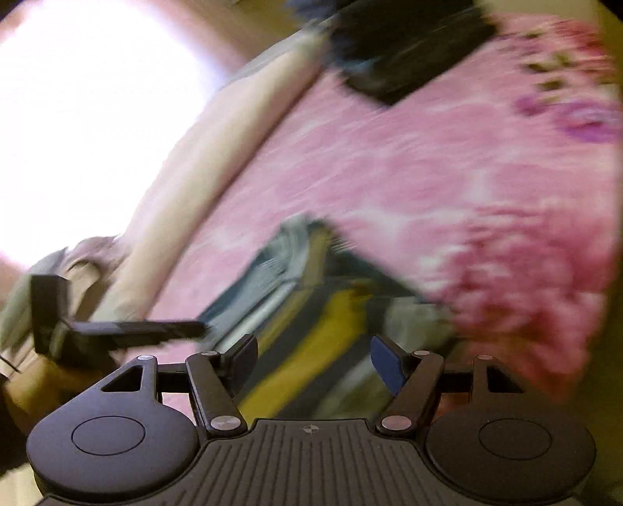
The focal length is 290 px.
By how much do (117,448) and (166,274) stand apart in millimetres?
696

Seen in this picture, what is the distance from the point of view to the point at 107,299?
0.68 meters

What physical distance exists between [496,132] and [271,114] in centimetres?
58.4

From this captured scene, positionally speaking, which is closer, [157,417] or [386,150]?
[157,417]

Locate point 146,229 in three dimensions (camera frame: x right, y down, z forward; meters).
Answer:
(-0.427, -0.114, 0.691)

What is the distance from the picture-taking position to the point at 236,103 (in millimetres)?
716

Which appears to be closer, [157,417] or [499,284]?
[157,417]

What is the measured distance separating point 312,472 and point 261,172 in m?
0.66

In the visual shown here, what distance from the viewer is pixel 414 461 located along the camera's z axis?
0.05 metres

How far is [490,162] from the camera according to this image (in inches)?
11.34

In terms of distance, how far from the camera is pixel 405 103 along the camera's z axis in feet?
1.43

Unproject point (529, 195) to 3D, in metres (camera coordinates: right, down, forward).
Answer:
(0.240, -0.083, 0.241)

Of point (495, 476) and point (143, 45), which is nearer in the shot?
point (495, 476)

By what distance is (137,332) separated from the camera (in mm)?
226

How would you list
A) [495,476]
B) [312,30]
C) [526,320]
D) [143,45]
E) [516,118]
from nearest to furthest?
[495,476] → [526,320] → [516,118] → [312,30] → [143,45]

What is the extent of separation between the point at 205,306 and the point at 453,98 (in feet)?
1.88

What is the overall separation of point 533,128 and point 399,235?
0.25m

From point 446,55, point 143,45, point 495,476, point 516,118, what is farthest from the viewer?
point 143,45

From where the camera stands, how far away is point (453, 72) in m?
0.40

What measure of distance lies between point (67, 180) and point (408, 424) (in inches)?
73.30

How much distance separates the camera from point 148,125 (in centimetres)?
138.5

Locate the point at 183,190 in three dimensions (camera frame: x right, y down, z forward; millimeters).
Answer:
(-311, -207, 673)

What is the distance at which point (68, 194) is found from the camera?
1208 mm
